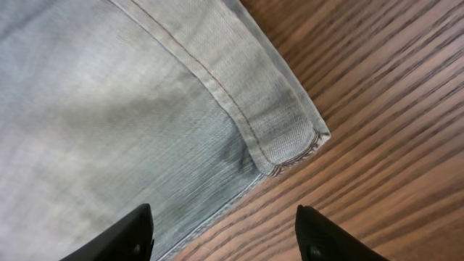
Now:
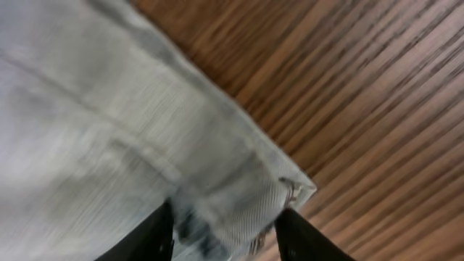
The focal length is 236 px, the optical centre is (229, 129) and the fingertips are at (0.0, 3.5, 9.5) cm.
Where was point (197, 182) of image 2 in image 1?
[244, 110]
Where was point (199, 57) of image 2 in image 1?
[257, 14]
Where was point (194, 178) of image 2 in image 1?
[242, 107]
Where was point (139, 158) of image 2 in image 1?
[203, 87]
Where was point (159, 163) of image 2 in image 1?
[218, 93]
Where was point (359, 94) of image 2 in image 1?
[368, 56]
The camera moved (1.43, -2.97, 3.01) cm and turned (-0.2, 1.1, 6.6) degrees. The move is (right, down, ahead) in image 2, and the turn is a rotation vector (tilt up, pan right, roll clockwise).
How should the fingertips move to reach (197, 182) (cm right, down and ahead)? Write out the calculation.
In image 1: (244, 110)
Lens distortion: small
With the camera's turn undone = (244, 110) rotated by (0.2, -1.1, -6.6) degrees = (237, 108)
Disparity in y = 108 − 182 = -74 px
Pixels from centre = 108 − 129 = -21 px
Depth = (focal length × move down − pixels from centre × move ahead) / disparity = (236 × (-2.97) − (-21) × 3.01) / (-74) = (-700.92 − (-63.21)) / (-74) = -637.71 / (-74) = 8.6 cm
Right of the camera = (x − centre x) × depth / focal length = (197 − 229) × 8.6 / 236 = -1.2 cm
Down from the camera = (y − centre y) × depth / focal length = (182 − 129) × 8.6 / 236 = 1.9 cm
Offset = (right, down, depth) − fingertips = (-1.2, 1.9, 8.6) − (0.0, 3.5, 9.5) = (-1.2, -1.6, -0.9) cm
Between the fingers? maybe
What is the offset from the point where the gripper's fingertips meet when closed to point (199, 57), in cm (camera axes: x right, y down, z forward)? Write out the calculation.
In image 1: (257, 14)
Lens distortion: small
With the camera's turn undone = (257, 14) rotated by (0.2, -1.1, -6.6) degrees = (239, 11)
Disparity in y = 11 − 57 = -46 px
Pixels from centre = 11 − 129 = -118 px
Depth = (focal length × move down − pixels from centre × move ahead) / disparity = (236 × (-2.97) − (-118) × 3.01) / (-46) = (-700.92 − (-355.18)) / (-46) = -345.74 / (-46) = 7.5 cm
Right of the camera = (x − centre x) × depth / focal length = (199 − 229) × 7.5 / 236 = -1.0 cm
Down from the camera = (y − centre y) × depth / focal length = (57 − 129) × 7.5 / 236 = -2.3 cm
Offset = (right, down, depth) − fingertips = (-1.0, -2.3, 7.5) − (0.0, 3.5, 9.5) = (-1.0, -5.8, -2.0) cm
Between the fingers? no
